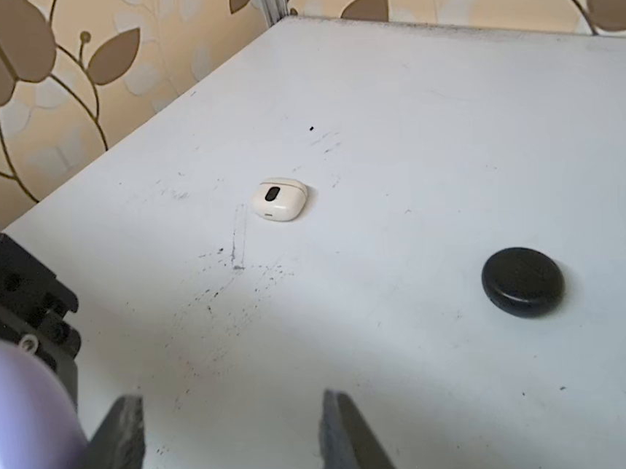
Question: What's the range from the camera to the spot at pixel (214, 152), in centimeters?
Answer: 59.8 centimeters.

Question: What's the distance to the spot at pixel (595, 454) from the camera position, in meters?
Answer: 0.314 meters.

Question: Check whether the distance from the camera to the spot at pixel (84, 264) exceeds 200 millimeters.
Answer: Yep.

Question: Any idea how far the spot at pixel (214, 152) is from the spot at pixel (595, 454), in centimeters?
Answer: 44.0 centimeters.

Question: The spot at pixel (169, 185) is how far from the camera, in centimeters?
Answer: 57.5 centimeters.

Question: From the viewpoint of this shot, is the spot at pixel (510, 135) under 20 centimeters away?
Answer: Nope.

